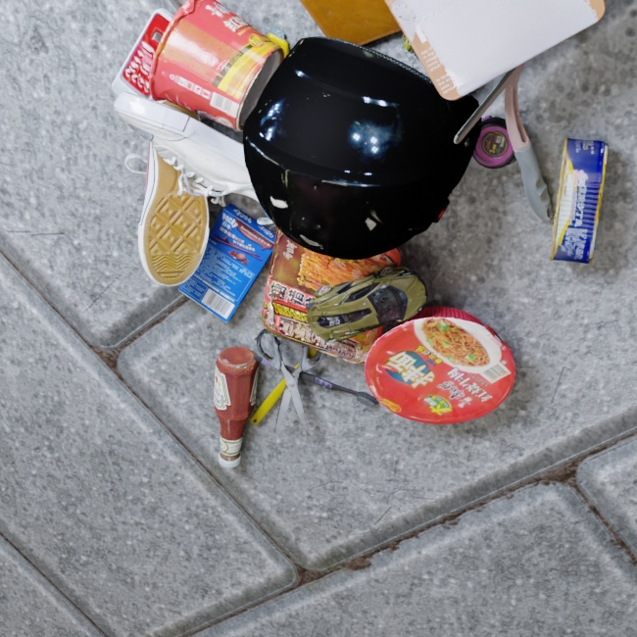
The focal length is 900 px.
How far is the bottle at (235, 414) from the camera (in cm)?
133.2
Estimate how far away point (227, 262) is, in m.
1.216
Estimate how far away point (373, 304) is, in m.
1.079
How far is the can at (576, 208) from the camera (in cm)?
102.6
